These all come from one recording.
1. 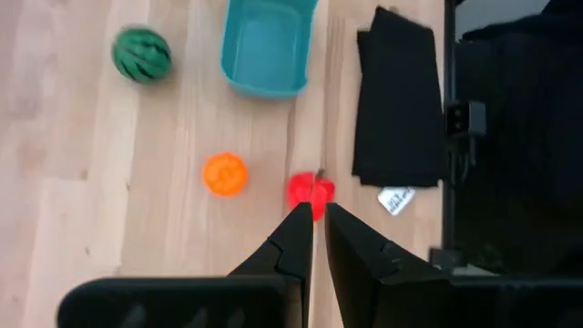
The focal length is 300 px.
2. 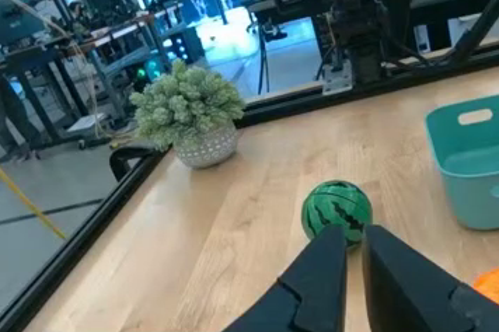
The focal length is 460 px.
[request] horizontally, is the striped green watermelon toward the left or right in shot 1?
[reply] left
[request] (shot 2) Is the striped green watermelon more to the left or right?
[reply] right
